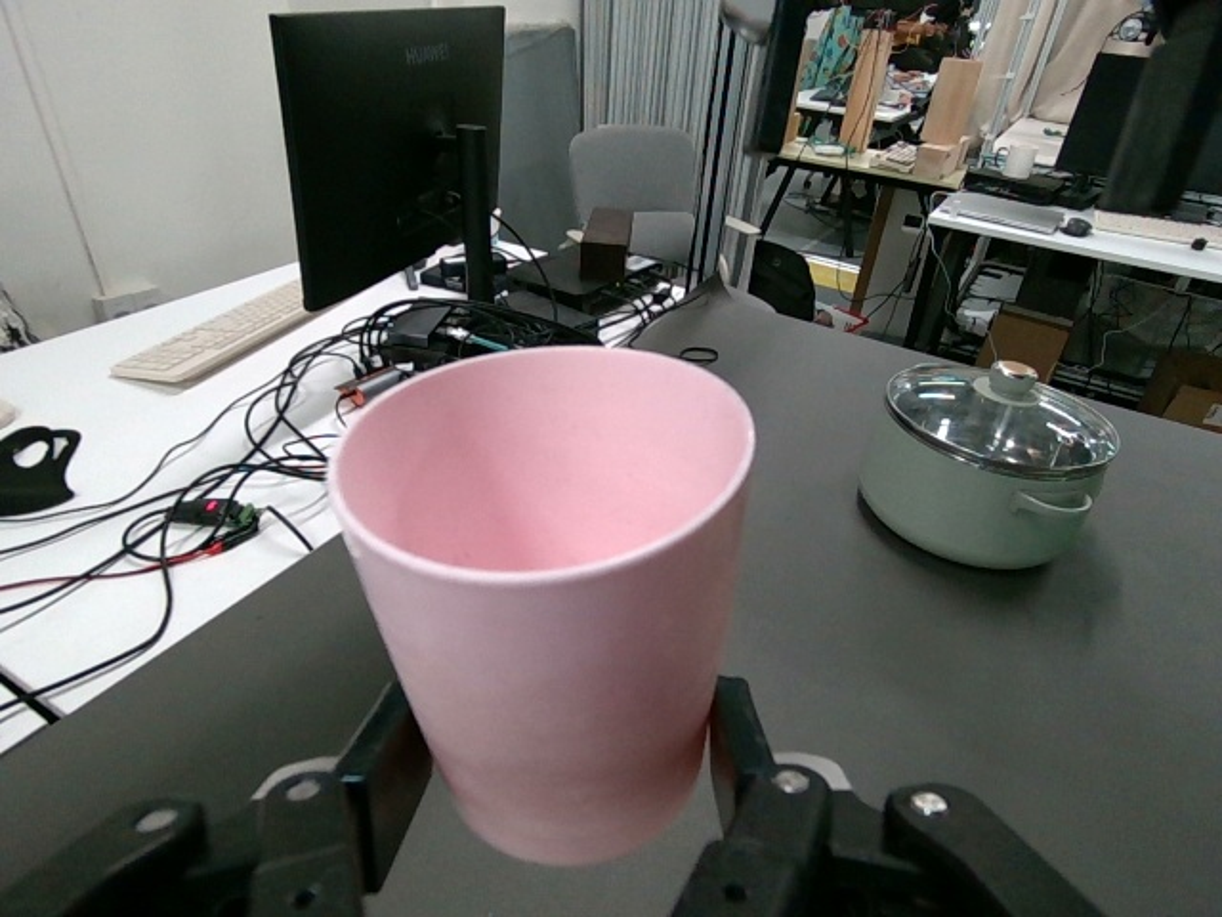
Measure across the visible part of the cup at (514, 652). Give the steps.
Real size ≈ 9.8 cm
Opposite edges: (488, 841), (557, 347)
Size in pixels = √((557 − 488)² + (841 − 347)²) = 499 px
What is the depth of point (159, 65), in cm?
200.2
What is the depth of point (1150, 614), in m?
0.745
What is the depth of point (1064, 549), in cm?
77.0
